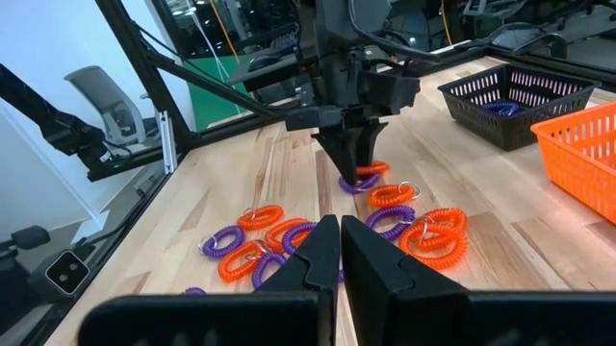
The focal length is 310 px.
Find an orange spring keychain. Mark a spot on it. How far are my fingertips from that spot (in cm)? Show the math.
Where the fingertips would meet: at (341, 227), depth ≈ 10.9 cm
Orange spring keychain: at (264, 216), depth ≈ 41.1 cm
Ahead = object depth - fingertip depth = 41.1 - 10.9 = 30.2 cm
Right of the fingertips ≈ -7.2 cm
Down from the fingertips ≈ 3.7 cm
Distance = √(ahead² + right² + down²) = √(30.2² + (-7.2)² + 3.7²) = 31.3 cm
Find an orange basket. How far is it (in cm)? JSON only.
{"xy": [576, 135], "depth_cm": 29.4}
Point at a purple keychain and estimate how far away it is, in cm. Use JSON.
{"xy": [208, 245], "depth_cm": 38.4}
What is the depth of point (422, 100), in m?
0.581
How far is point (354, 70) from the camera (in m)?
0.355
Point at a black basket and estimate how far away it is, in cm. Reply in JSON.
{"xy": [507, 78], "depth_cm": 45.4}
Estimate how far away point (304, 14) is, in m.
0.341
